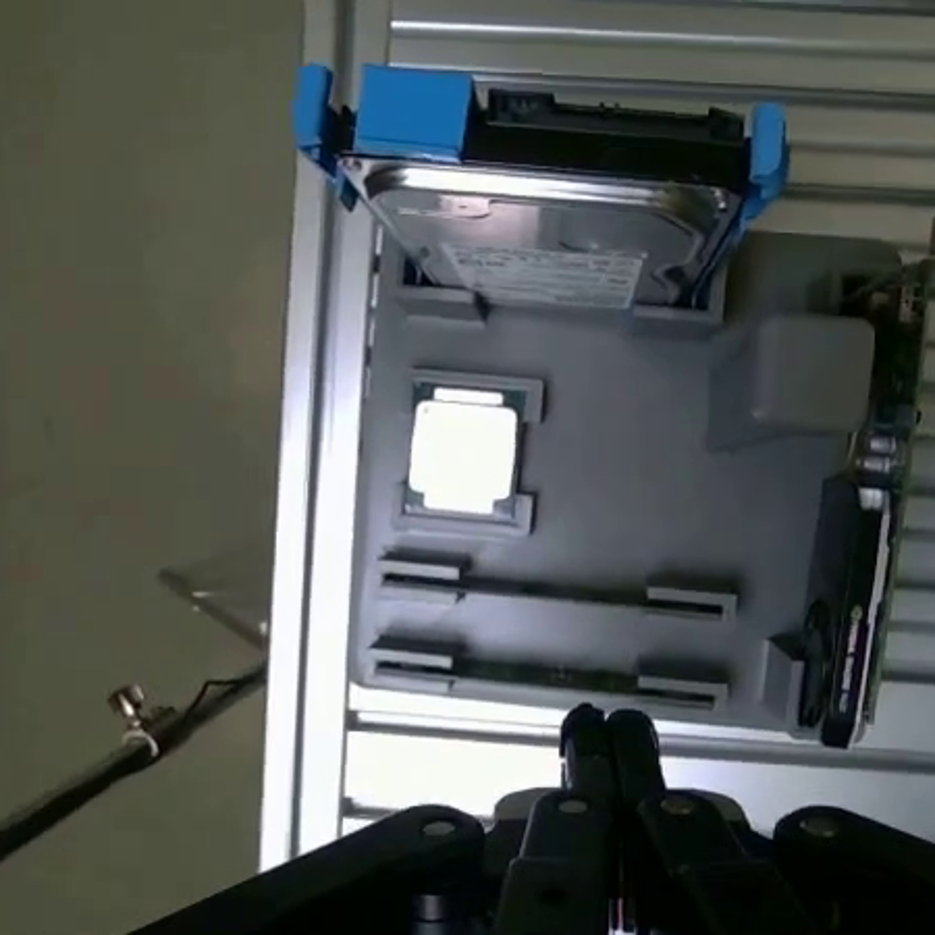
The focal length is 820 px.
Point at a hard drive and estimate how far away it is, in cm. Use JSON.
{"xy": [522, 198], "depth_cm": 20.3}
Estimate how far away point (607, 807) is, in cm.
11.3
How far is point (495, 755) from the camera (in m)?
0.358
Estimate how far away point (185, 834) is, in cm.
127.8
